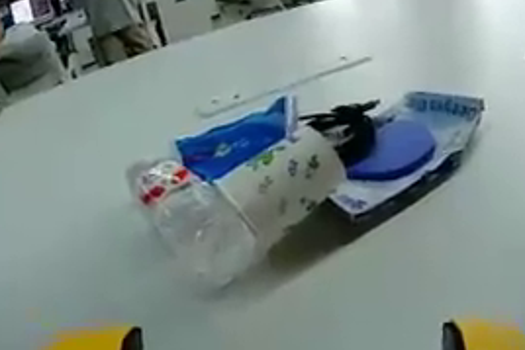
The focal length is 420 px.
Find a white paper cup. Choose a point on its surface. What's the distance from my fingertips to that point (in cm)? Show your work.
Where the fingertips would meet: at (284, 306), depth ≈ 12.4 cm
White paper cup: at (294, 175), depth ≈ 28.0 cm
Ahead = object depth - fingertip depth = 28.0 - 12.4 = 15.6 cm
Right of the fingertips ≈ 0.4 cm
Down from the fingertips ≈ -3.2 cm
Total distance = √(ahead² + right² + down²) = √(15.6² + 0.4² + (-3.2)²) = 15.9 cm
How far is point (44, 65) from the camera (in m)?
2.062
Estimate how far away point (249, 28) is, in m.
1.060
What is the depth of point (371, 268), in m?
0.275
